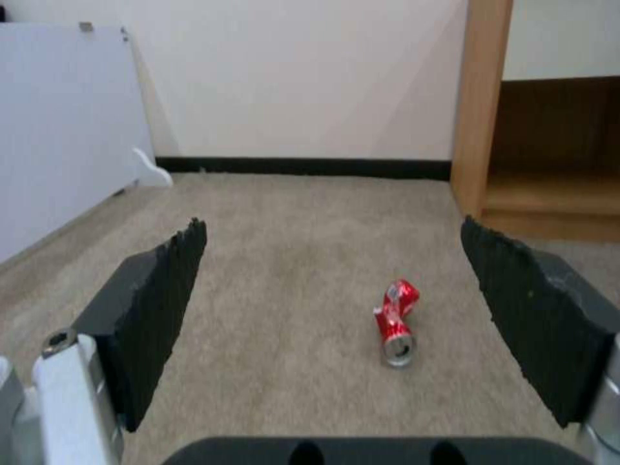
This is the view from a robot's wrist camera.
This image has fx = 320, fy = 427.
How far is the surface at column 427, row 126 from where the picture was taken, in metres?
1.01 metres
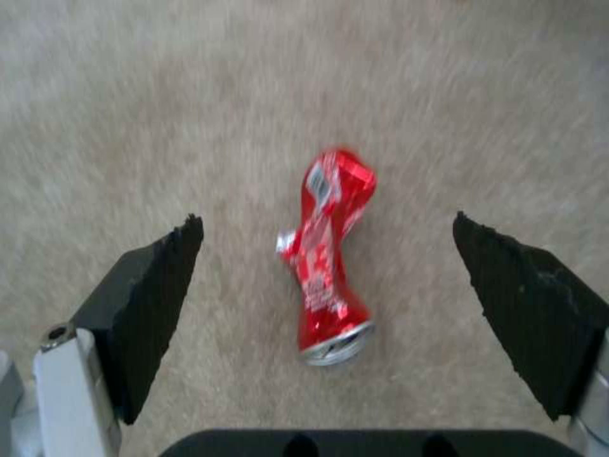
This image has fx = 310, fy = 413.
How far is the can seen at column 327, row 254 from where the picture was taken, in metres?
0.20 metres
